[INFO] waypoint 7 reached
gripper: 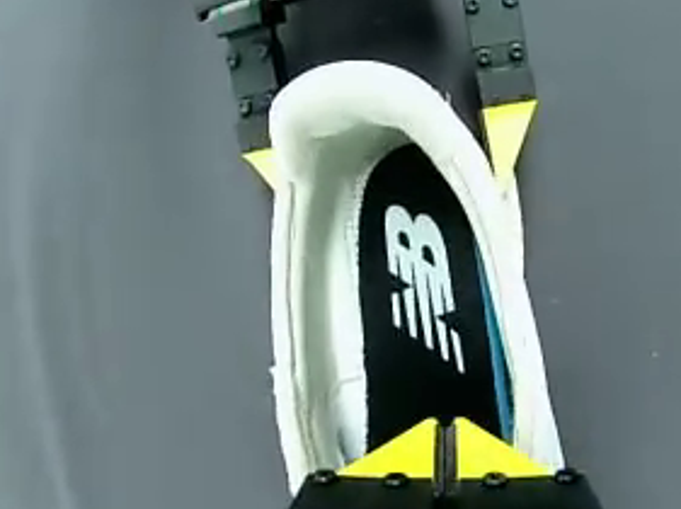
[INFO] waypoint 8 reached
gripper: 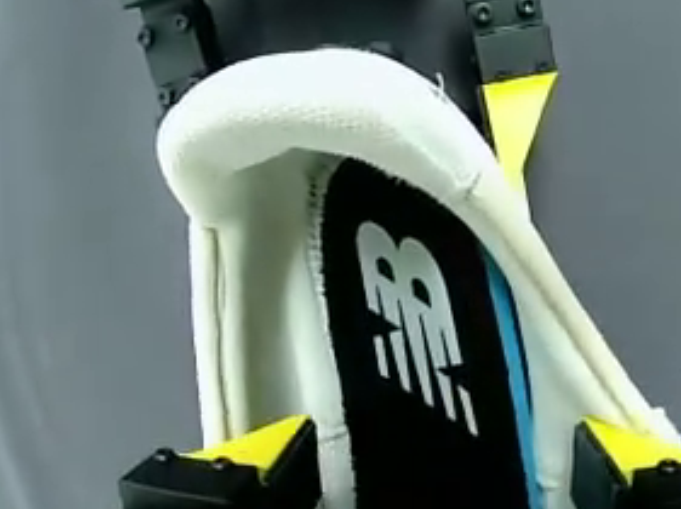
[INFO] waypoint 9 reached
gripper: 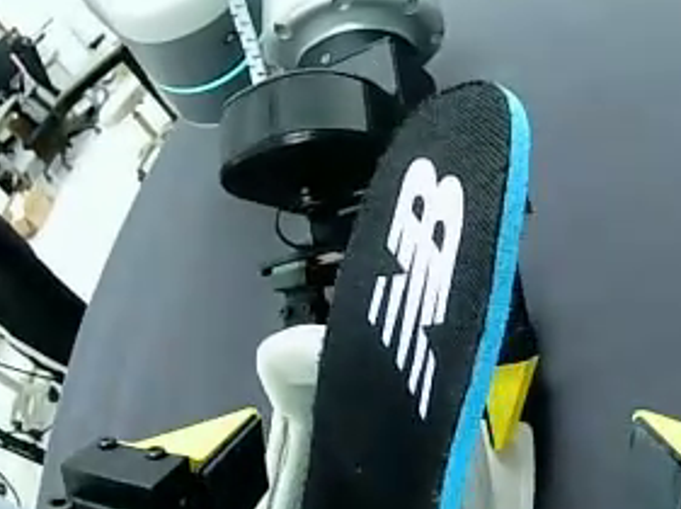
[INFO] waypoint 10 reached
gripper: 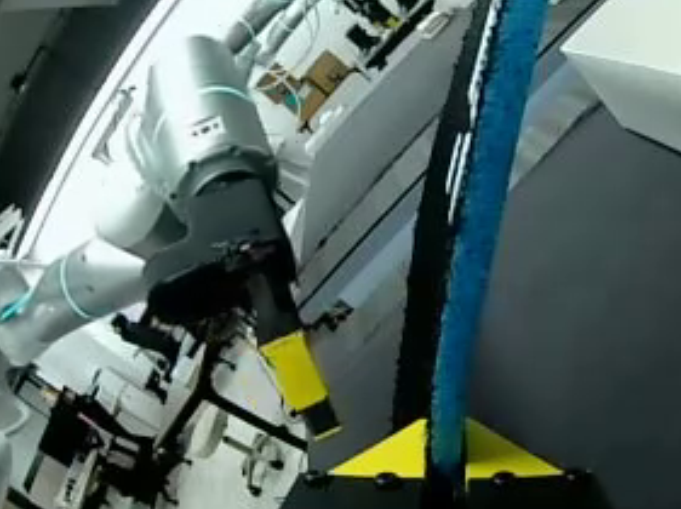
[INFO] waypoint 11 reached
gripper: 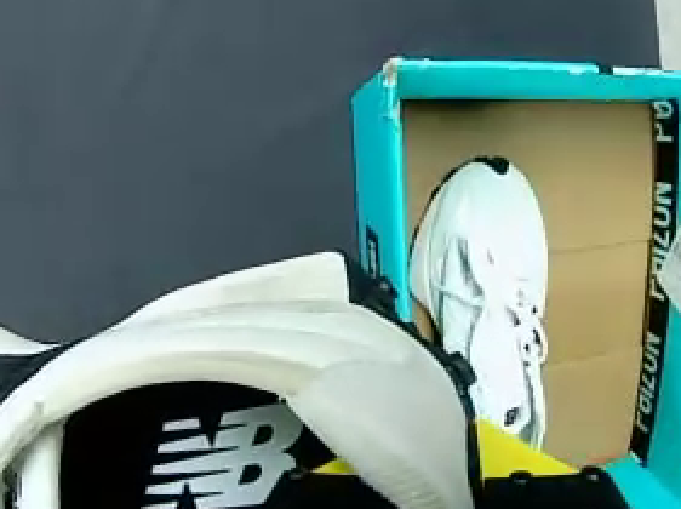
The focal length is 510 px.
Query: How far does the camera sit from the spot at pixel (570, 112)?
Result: 39.3 centimetres
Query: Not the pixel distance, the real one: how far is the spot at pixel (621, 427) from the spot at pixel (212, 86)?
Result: 52.4 centimetres
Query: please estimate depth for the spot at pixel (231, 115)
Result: 37.9 centimetres
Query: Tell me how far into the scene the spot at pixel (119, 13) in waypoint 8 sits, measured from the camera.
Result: 21.1 centimetres
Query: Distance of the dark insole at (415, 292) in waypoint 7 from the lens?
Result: 18.2 centimetres
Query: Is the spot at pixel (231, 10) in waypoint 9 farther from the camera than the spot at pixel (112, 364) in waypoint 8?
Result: yep
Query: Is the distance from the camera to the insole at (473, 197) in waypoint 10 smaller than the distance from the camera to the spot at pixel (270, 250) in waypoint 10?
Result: yep
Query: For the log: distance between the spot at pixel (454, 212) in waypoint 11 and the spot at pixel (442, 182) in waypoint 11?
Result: 4.2 centimetres
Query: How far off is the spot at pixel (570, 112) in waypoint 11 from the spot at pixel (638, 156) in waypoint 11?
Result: 8.6 centimetres
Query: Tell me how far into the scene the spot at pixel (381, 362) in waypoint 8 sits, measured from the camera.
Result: 13.6 centimetres
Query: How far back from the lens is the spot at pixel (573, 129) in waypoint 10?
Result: 67.7 centimetres
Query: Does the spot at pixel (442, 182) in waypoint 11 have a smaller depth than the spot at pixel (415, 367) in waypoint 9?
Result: nope
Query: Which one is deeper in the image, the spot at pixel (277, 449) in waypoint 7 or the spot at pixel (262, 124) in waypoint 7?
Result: the spot at pixel (277, 449) in waypoint 7
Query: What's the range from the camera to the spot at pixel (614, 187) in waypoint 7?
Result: 20.2 centimetres
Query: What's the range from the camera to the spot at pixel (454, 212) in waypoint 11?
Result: 35.3 centimetres
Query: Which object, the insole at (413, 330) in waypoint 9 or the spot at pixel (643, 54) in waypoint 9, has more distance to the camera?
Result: the spot at pixel (643, 54) in waypoint 9
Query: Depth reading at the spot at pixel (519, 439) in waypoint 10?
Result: 43.8 centimetres
